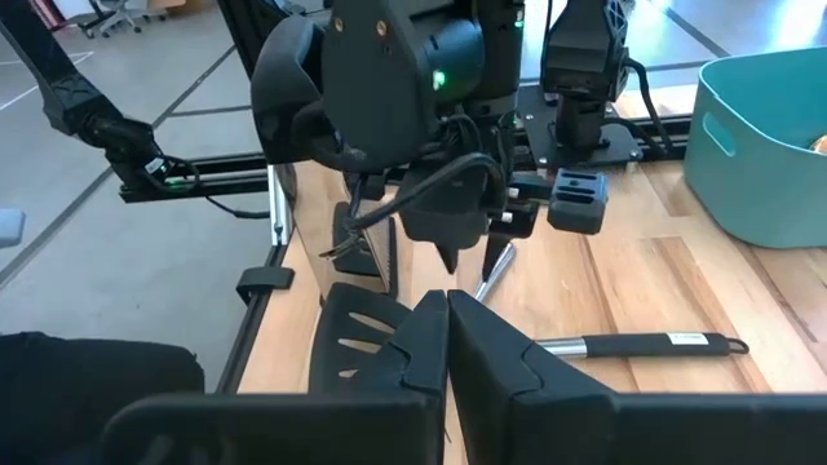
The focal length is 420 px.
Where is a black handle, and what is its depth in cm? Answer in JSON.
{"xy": [659, 344], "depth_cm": 32.9}
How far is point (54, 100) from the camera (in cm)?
49.7
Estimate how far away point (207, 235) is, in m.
1.834
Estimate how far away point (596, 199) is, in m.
0.258
